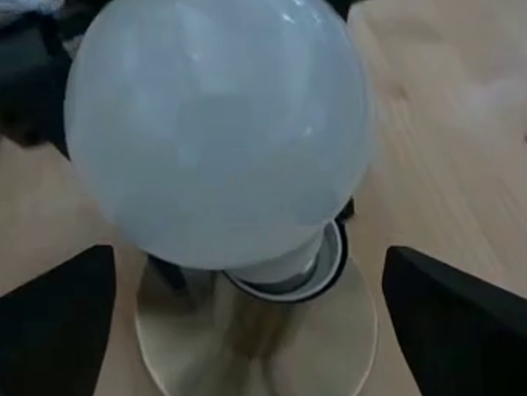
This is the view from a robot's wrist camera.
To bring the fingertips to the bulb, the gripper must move 0.01 m left, 0.04 m up and 0.02 m back.
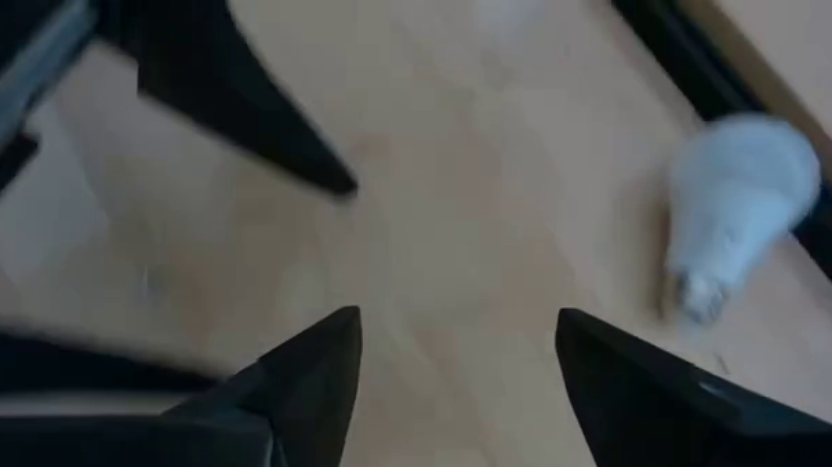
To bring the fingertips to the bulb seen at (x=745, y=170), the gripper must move 0.14 m right, 0.02 m up and 0.10 m forward.
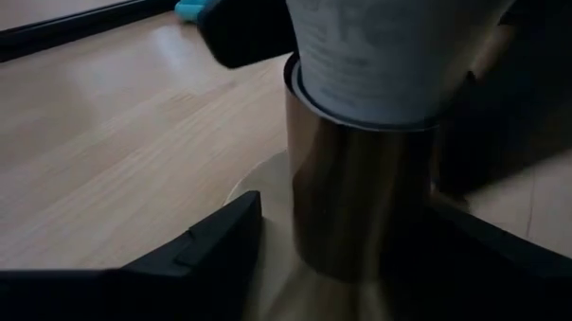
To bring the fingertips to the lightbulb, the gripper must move 0.00 m right, 0.06 m up and 0.05 m back.
